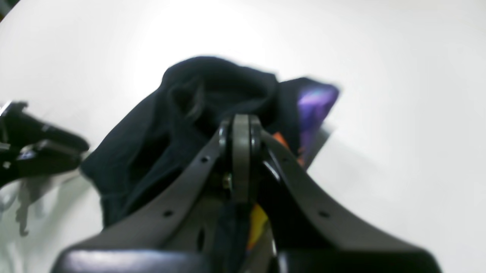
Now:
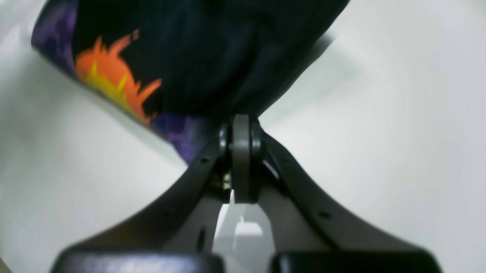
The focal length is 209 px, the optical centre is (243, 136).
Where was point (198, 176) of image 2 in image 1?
on the gripper
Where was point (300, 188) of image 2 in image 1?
on the gripper
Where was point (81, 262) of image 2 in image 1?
on the gripper
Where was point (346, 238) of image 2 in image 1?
on the gripper
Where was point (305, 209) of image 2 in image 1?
on the gripper
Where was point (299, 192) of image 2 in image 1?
on the gripper
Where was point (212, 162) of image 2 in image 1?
on the gripper
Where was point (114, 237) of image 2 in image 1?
on the gripper
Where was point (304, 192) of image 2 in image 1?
on the gripper
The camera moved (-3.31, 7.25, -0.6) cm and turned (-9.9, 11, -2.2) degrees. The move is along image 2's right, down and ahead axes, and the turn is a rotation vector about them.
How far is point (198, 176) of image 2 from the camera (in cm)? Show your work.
Same point in image 1: it moves with the camera, so can't triangulate
Depth ≈ 7.6 cm
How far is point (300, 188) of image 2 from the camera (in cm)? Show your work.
Same point in image 1: it moves with the camera, so can't triangulate
Depth ≈ 6.8 cm
